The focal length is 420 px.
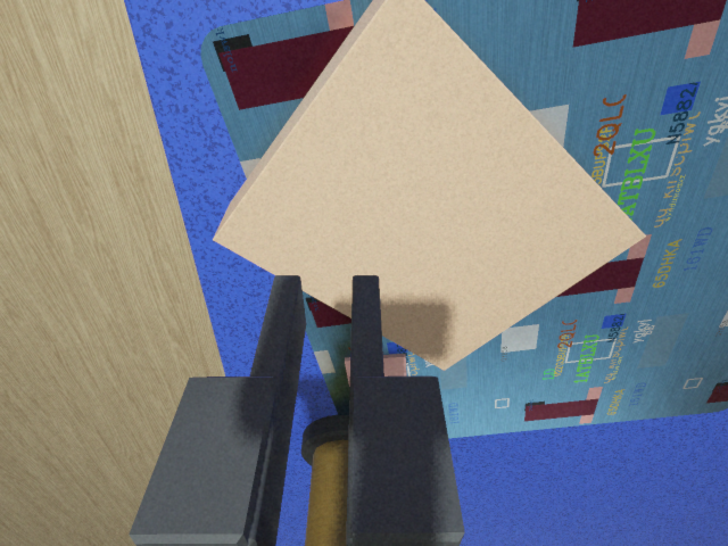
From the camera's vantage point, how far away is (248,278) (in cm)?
30.6

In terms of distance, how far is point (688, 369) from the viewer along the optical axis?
37.9 centimetres

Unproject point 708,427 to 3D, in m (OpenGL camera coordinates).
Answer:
(0.368, -0.165, -0.444)

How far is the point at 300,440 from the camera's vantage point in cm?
45.4

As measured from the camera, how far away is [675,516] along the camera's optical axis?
0.60 metres

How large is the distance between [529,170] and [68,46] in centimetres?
89.0

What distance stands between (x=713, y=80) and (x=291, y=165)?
0.747 ft

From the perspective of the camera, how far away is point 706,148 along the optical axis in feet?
0.80

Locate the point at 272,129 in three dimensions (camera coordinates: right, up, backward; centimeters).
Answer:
(-5.2, 8.2, -23.5)

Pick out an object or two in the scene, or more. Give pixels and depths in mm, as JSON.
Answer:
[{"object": "box", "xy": [423, 191], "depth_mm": 214}]

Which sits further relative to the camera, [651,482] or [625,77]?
[651,482]

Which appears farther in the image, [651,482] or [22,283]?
[22,283]

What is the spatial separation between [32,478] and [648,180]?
2429 mm

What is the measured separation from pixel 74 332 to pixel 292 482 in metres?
1.04

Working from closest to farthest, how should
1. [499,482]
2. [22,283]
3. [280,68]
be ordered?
1. [280,68]
2. [499,482]
3. [22,283]

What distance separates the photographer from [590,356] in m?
0.37

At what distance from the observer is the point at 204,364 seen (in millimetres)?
1321

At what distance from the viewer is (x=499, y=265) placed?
24.5cm
